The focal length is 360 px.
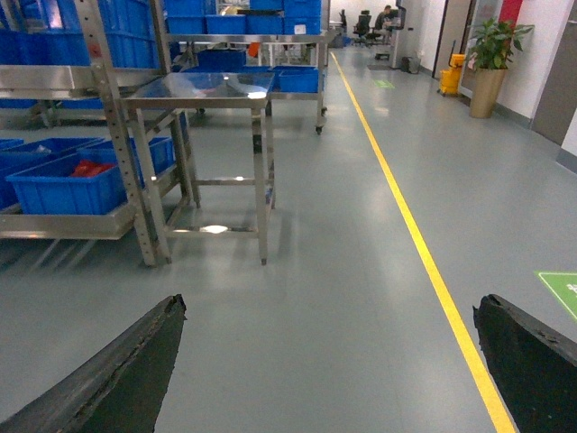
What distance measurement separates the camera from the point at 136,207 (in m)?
1.537

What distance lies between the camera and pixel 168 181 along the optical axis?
201.9 cm

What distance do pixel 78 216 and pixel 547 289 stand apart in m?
2.014

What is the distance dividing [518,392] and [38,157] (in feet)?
7.219

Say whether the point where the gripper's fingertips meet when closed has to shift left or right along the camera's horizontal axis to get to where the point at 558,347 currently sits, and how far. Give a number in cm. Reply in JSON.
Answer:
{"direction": "right", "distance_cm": 4.9}

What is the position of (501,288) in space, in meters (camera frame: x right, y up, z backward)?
(0.929, -0.283, -1.609)

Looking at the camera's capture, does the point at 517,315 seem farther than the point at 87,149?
No

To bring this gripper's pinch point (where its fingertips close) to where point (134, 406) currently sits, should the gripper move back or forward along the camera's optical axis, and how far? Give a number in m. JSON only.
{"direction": "back", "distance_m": 0.027}

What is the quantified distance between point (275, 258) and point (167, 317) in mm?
1711

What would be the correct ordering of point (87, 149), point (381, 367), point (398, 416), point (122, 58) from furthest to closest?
point (87, 149) > point (122, 58) > point (381, 367) > point (398, 416)

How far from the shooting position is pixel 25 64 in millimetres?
1609

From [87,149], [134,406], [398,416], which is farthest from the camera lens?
[87,149]

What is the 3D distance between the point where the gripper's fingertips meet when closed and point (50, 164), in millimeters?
1878

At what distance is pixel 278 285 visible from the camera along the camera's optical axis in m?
1.609

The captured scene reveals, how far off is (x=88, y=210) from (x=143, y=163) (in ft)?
0.926

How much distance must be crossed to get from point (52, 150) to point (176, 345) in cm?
261.8

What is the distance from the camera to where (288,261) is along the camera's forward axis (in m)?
1.767

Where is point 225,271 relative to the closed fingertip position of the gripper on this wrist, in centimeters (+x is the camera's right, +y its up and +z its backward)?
(-32.9, -19.4, -160.0)

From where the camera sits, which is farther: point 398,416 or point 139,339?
point 398,416

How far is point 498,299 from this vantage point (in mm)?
99

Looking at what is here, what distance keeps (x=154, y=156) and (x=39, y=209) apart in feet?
2.248

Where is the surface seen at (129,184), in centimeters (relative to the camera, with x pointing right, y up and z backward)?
(-67.5, 16.7, -148.2)

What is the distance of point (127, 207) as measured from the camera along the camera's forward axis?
1.517 metres

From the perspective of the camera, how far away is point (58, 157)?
1834 millimetres

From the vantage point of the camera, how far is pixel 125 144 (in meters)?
1.394

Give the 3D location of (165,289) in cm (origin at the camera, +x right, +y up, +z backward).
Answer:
(-56.5, -28.3, -159.1)

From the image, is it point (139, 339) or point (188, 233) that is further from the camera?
point (188, 233)
